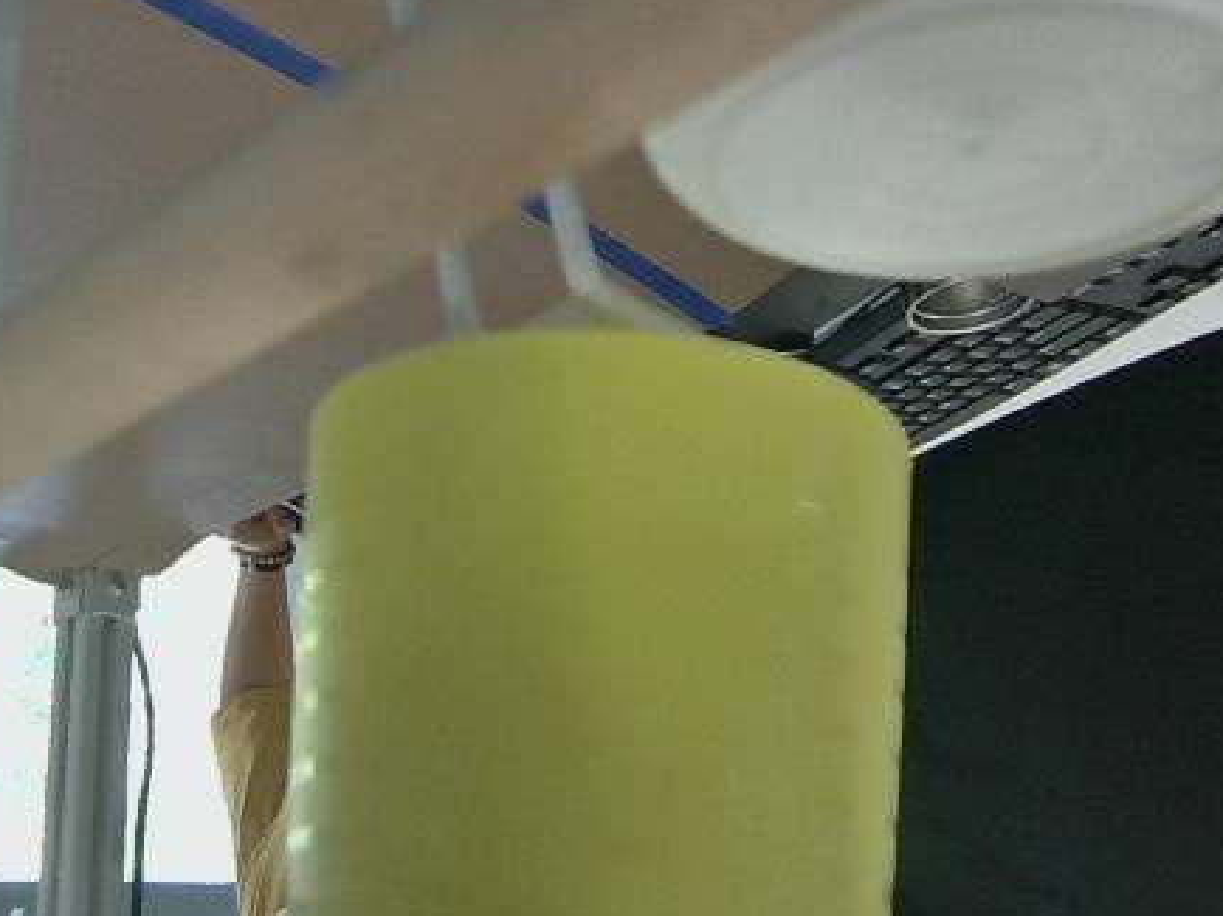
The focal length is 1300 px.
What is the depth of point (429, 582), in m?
0.117
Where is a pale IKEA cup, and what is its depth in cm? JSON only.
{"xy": [601, 649], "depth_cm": 11.0}
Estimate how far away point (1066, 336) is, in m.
0.702
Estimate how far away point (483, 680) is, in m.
0.112
